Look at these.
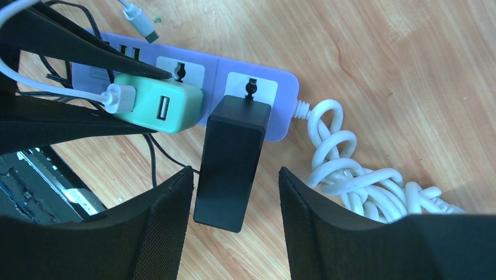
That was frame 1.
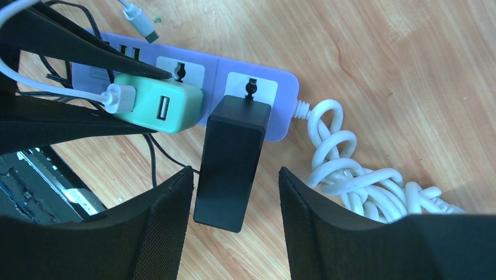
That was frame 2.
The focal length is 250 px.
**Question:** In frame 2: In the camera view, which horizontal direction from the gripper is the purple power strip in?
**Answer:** left

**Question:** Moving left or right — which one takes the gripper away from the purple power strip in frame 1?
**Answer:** right

